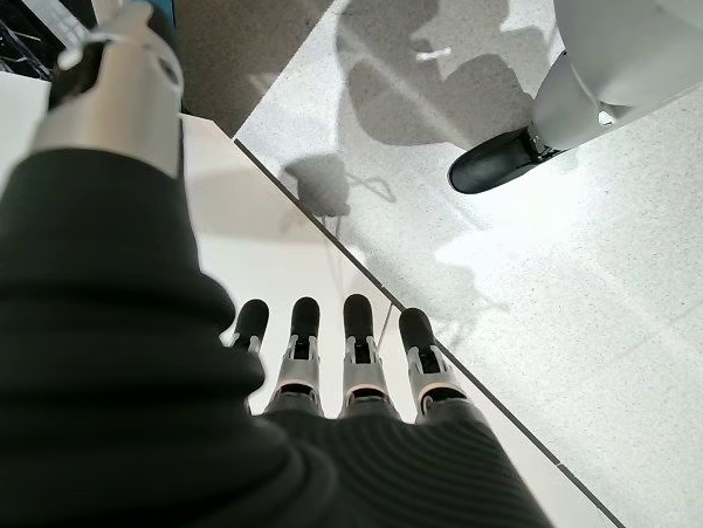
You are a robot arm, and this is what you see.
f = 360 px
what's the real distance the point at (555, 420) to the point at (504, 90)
about 19.7 inches
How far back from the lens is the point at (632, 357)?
about 23.4 inches
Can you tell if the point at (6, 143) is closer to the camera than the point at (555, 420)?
yes
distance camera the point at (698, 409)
about 23.2 inches
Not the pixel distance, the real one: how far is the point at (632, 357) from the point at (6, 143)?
about 29.6 inches
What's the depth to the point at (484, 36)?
about 21.2 inches
